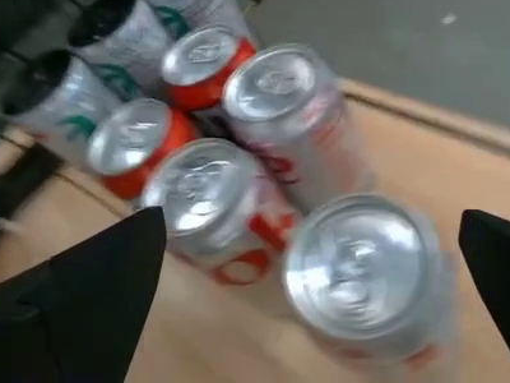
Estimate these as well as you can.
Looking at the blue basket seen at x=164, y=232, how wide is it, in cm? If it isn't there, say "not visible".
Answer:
not visible
